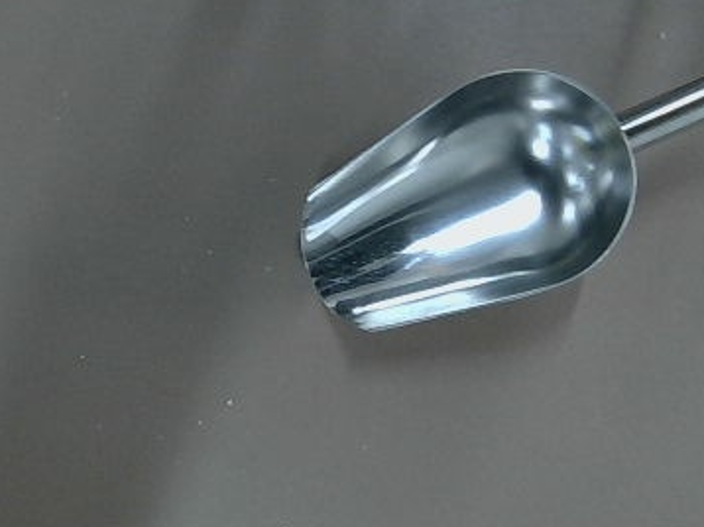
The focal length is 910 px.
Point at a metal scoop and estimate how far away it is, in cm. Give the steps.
Position in the image: (498, 193)
Opposite edges: (524, 71), (611, 245)
Size in pixels = √((611 − 524)² + (245 − 71)²) = 195 px
Real size ≈ 8.5 cm
Depth = focal length × real size / size in pixels = 910 × 8.5 / 195 = 39.7 cm
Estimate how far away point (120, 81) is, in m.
0.430
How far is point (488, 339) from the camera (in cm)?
42.3
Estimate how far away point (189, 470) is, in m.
0.410
